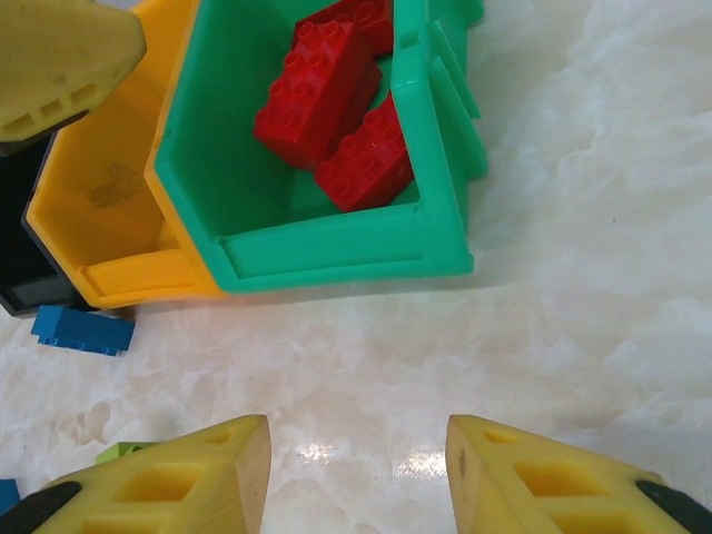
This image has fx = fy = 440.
From the point of view of a person staring straight into this camera, is the blue brick at (60, 327) toward their right or left? -> right
Sweeping your eyes across from the right edge, would the blue brick at (60, 327) be seen before or after the midpoint? -> after
